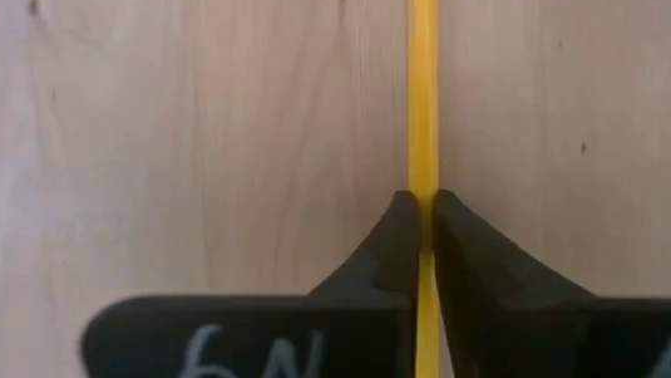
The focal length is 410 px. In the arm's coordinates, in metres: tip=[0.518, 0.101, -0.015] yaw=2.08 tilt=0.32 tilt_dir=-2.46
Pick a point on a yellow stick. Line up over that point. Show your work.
Yellow stick: pixel (422, 13)
Spot straight below the gripper: (429, 222)
Offset right in the picture ≈ -0.002 m
Offset up in the picture ≈ 0.052 m
Picture right, in the arm's axes = (cos(yaw), sin(yaw)) = (cos(2.08), sin(2.08)) = (-0.487, 0.873)
Picture up, in the arm's axes = (-sin(yaw), cos(yaw)) = (-0.873, -0.487)
Move = offset right * picture right + offset up * picture up = -0.002 * (-0.487, 0.873) + 0.052 * (-0.873, -0.487) = (-0.044, -0.027) m
New position = tip + move = (0.518, 0.101) + (-0.044, -0.027) = (0.474, 0.074) m
Length of the move = sqrt((-0.044)^2 + (-0.027)^2) = 0.052 m
Already lined up (within 0.02 m)? 0.052 >= 0.02, so no
